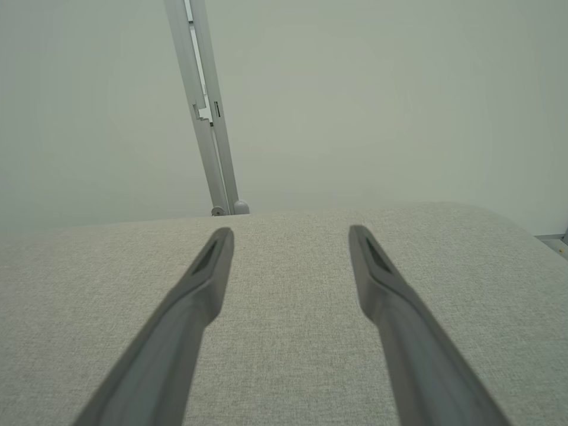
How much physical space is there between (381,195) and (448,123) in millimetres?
221

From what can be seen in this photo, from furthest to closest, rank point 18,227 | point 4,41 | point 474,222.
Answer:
1. point 18,227
2. point 4,41
3. point 474,222

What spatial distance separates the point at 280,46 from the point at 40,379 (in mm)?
647

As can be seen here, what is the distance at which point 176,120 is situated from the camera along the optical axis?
26.80 inches

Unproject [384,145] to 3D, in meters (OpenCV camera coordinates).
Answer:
(0.241, -0.159, 0.699)

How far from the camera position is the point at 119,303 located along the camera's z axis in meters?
0.30

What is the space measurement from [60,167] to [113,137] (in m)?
0.18

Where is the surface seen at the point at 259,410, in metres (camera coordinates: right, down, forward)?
(-0.017, 0.140, 0.205)

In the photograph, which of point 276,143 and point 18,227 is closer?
point 276,143

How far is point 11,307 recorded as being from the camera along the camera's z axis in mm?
311

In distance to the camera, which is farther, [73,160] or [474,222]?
[73,160]

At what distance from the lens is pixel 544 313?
25.9 cm

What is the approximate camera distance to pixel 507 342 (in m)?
0.23

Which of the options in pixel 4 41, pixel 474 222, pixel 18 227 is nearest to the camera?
pixel 474 222

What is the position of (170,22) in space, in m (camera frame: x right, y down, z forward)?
(-0.232, -0.390, 0.587)

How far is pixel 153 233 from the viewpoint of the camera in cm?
43.8

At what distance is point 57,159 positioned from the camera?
0.73m

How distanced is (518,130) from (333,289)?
0.66m

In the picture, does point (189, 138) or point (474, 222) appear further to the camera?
point (189, 138)

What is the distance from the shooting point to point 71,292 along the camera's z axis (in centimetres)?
32.4

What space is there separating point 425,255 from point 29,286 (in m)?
0.47

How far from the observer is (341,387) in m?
0.21

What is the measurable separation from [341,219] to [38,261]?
0.42 metres
